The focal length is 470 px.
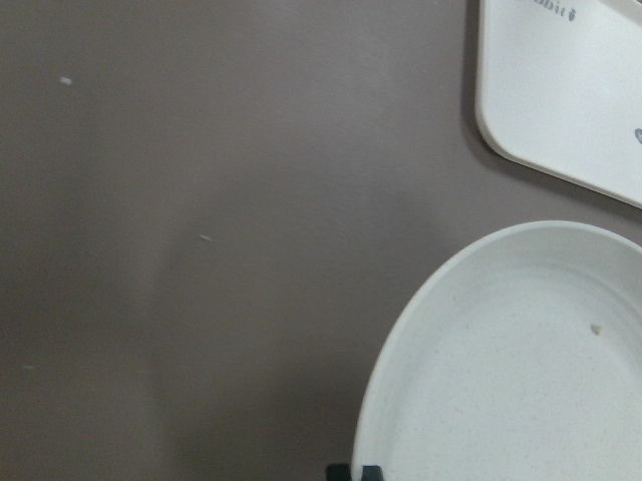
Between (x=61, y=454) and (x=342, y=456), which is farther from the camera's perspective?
(x=342, y=456)

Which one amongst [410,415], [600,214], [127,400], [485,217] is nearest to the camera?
[410,415]

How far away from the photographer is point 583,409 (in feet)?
0.672

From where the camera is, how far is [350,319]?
0.851 feet

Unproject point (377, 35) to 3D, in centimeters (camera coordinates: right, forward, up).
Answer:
(3.7, 31.1, 13.9)

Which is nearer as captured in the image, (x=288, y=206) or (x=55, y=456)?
(x=55, y=456)

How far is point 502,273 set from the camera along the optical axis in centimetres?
19.4

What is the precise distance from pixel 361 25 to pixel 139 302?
8.77 inches

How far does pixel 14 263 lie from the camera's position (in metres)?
0.204

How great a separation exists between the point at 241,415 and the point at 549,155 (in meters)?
0.279

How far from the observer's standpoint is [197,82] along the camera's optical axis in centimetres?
25.5

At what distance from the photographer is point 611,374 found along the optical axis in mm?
213

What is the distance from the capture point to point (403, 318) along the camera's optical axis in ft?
0.558

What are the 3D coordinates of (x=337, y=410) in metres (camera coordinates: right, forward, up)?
(0.008, 0.245, -0.088)

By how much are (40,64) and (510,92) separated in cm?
29.9

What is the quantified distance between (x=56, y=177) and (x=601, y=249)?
9.77 inches

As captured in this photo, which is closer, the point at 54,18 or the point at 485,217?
the point at 54,18

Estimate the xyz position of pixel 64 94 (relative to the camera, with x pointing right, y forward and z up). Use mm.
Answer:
(-125, 227, 73)

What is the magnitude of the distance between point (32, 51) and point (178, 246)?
0.117 m

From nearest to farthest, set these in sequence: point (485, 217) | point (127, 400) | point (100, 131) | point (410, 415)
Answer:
point (410, 415), point (127, 400), point (100, 131), point (485, 217)

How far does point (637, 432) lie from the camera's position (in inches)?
8.37

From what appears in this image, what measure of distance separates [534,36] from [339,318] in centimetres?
27.9

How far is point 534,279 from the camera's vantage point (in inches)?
7.95
